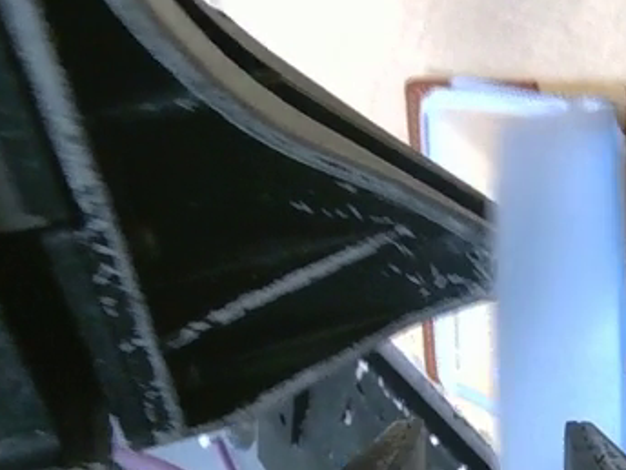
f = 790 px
Q: Which is nearest the camera out of the spot at pixel x=457, y=39 and the spot at pixel x=423, y=277?
A: spot at pixel x=423, y=277
Q: Would you say the spot at pixel x=270, y=252 sits under 20 cm away from the camera?
A: Yes.
Q: I'm wondering how far the spot at pixel x=375, y=414 is from the spot at pixel x=423, y=277. In cm, please.
A: 17.8
Q: In three-dimensional space, how far apart are the spot at pixel x=270, y=252 and the spot at pixel x=11, y=84, in cm?
A: 5.3
Q: how far away is the spot at pixel x=186, y=350 from the spot at pixel x=444, y=281
In cm, please.
A: 5.3
Q: What's the distance to the spot at pixel x=375, y=414 from the camera position, in cm?
A: 32.7
Q: What's the depth to the spot at pixel x=11, y=84, in cm?
A: 10.8
